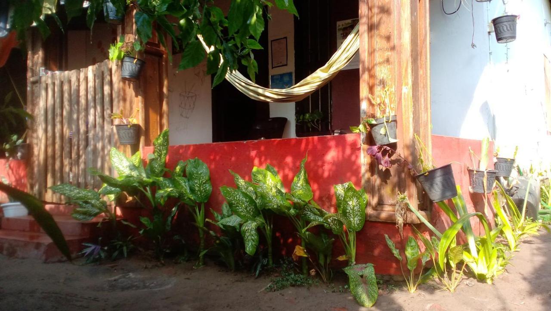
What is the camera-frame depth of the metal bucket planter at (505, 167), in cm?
500.8
